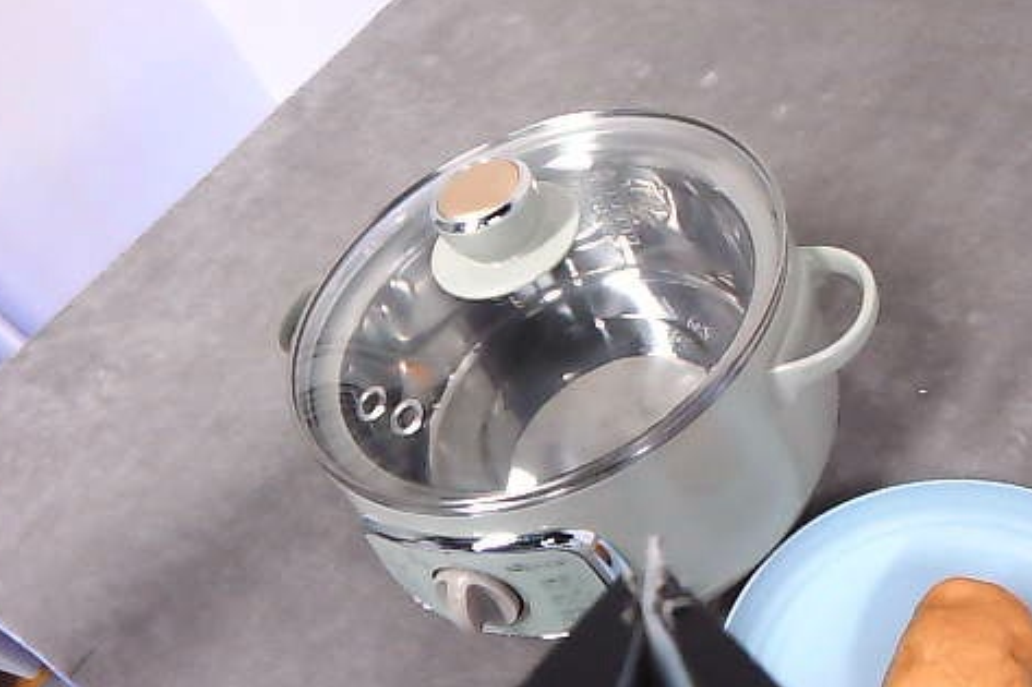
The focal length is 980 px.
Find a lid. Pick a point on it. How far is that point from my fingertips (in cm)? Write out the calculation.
Where the fingertips would meet: at (647, 596), depth: about 13.4 cm
Lid: at (566, 291), depth: about 54.8 cm
Ahead = object depth - fingertip depth = 54.8 - 13.4 = 41.4 cm
Right of the fingertips: about -4.6 cm
Down from the fingertips: about -9.1 cm
Straight-line distance = sqrt(ahead^2 + right^2 + down^2) = sqrt(41.4^2 + (-4.6)^2 + (-9.1)^2) = 42.6 cm
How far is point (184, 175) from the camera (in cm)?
152.0
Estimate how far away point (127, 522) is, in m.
0.643
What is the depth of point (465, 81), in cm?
86.2
